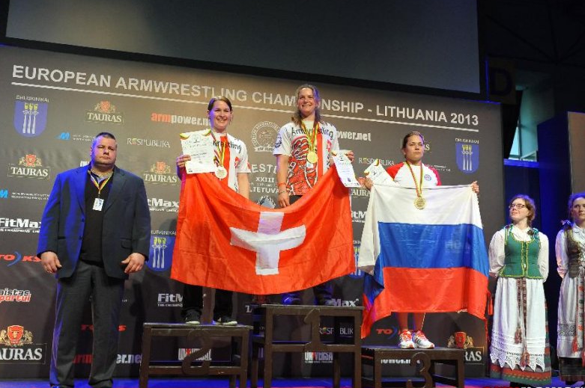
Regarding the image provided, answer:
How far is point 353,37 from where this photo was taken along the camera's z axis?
227 inches

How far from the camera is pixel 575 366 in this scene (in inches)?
169

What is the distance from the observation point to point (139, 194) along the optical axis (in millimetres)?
3803

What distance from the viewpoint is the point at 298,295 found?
409cm

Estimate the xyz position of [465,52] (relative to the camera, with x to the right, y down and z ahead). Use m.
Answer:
(1.82, -1.49, 6.02)

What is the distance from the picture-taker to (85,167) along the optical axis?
3.77 metres

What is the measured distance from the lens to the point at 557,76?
9.76 meters

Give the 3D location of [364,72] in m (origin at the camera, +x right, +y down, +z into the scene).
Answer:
(0.72, -1.21, 5.74)

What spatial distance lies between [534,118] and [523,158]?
0.81 meters

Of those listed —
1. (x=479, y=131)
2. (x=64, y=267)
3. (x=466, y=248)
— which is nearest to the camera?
(x=64, y=267)

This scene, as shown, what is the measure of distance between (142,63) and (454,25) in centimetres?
324

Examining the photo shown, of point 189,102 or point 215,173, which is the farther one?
point 189,102

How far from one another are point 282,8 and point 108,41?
1685mm

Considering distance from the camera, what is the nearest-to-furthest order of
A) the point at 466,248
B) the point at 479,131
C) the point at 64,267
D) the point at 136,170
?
1. the point at 64,267
2. the point at 466,248
3. the point at 136,170
4. the point at 479,131

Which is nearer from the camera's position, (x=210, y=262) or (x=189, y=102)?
(x=210, y=262)

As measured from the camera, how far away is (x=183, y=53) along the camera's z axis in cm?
536

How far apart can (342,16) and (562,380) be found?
3.85 meters

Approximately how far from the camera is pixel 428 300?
4.00 meters

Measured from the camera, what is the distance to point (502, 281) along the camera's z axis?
4217 mm

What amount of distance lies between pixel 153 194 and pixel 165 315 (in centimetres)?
102

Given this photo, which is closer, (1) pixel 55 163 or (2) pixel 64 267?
(2) pixel 64 267

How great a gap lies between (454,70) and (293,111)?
187cm

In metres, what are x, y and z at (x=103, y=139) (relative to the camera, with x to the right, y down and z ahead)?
(-1.21, -0.35, 3.71)
